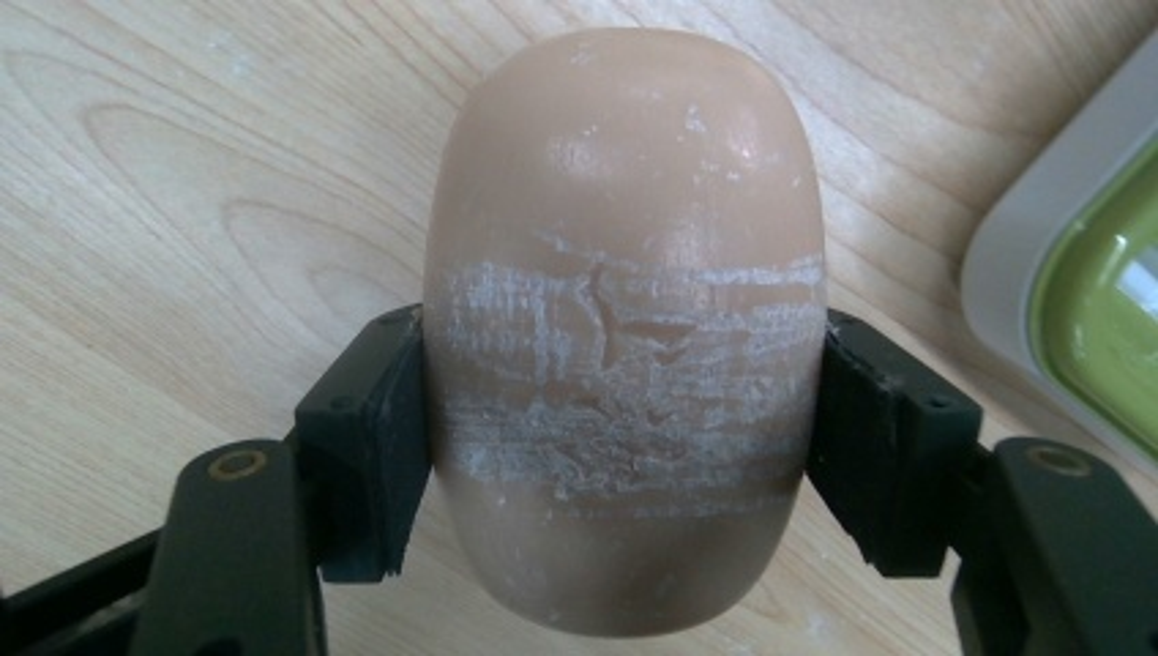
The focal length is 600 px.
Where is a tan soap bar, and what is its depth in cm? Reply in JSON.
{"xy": [621, 315], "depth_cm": 6.9}
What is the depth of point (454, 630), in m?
0.163
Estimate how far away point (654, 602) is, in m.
0.081
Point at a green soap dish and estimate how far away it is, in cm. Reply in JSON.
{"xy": [1091, 288], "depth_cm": 9.9}
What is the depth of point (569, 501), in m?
0.077
